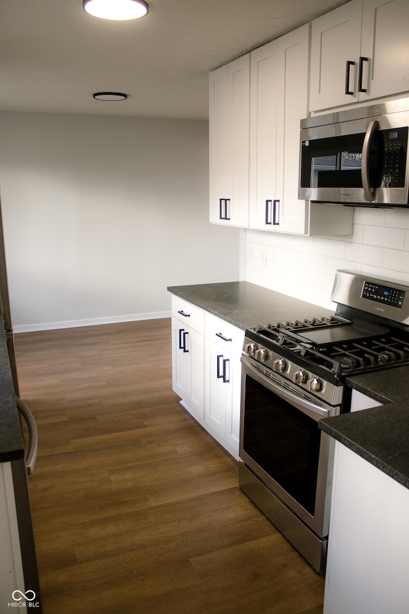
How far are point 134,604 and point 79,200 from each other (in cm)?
465

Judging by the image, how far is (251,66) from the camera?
3.03m

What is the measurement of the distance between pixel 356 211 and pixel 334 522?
1636 mm

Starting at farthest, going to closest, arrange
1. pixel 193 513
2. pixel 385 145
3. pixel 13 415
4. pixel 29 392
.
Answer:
pixel 29 392
pixel 193 513
pixel 385 145
pixel 13 415

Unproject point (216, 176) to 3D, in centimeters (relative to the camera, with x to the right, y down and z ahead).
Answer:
(8, -91, 361)

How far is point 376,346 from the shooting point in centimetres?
221

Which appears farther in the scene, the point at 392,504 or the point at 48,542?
the point at 48,542

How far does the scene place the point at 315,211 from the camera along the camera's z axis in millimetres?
2658

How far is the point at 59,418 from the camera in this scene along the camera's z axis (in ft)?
12.0

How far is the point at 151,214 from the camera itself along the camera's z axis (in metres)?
6.21

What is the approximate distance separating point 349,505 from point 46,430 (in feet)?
8.04

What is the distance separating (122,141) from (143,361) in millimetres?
2654

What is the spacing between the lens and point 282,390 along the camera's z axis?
2.24 meters

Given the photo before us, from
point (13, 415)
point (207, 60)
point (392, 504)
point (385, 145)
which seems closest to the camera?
point (392, 504)

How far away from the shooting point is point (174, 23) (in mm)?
2525

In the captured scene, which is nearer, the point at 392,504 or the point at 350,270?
the point at 392,504

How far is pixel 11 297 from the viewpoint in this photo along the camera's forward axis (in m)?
5.80

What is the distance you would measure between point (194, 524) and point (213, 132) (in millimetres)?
2525

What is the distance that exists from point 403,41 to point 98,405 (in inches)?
120

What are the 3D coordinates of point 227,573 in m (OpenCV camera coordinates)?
(0.10, 1.12, 2.16)

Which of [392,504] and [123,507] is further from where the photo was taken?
[123,507]

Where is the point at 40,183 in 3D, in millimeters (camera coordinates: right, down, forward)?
(-1800, -1351, 5648)

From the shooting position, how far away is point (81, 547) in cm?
232
